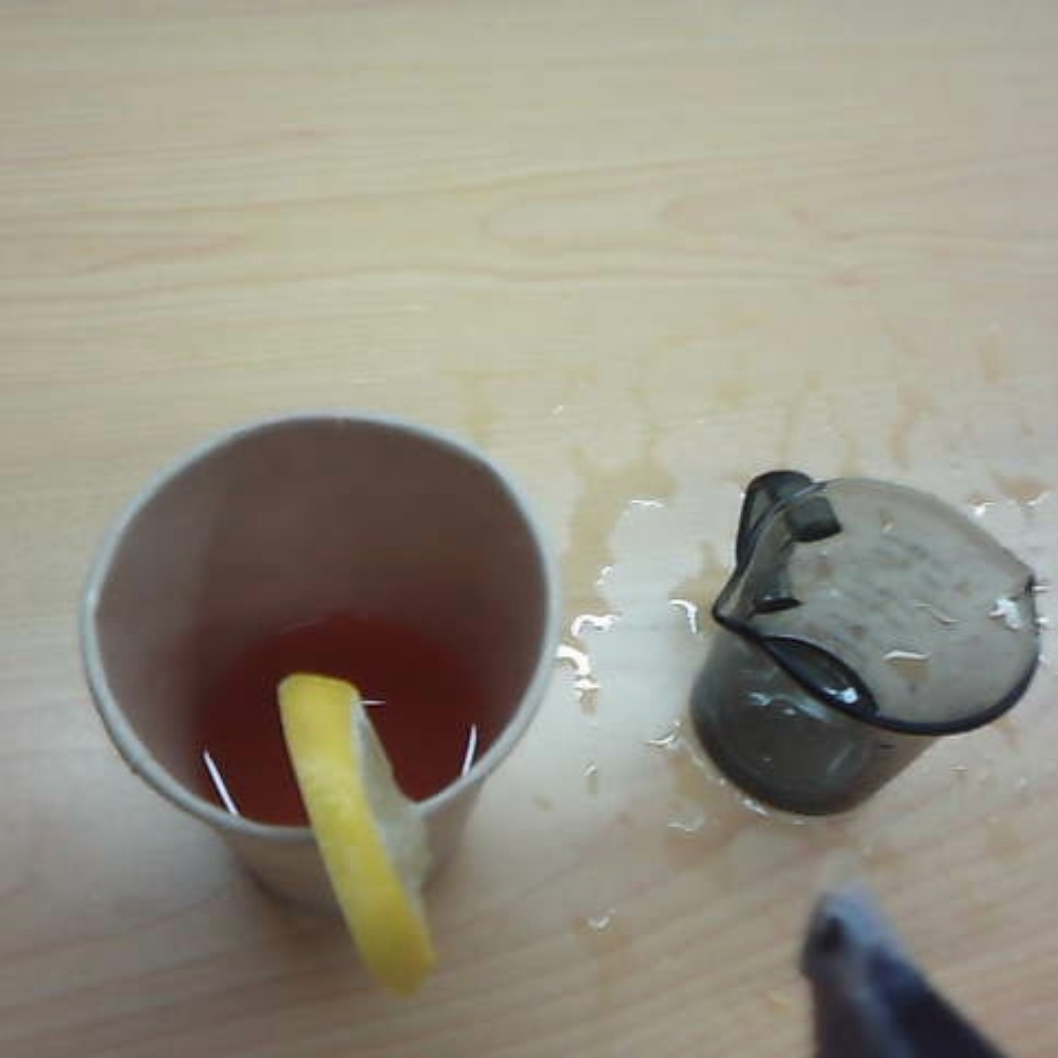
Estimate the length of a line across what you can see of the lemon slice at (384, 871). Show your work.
True size ~ 4.1 cm
Endpoints: (312, 676), (424, 980)
Apparent size = sqrt((424 - 312)**2 + (980 - 676)**2) = 324 px
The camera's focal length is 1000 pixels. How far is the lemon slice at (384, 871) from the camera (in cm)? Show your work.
Distance = focal length * true size / apparent size = 1000 * 4.1 / 324 = 12.7 cm
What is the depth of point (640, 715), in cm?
24.8
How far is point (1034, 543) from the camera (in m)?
0.286
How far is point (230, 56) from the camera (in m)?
0.395
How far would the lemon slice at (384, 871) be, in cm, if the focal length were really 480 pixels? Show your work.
Distance = focal length * true size / apparent size = 480 * 4.1 / 324 = 6.1 cm
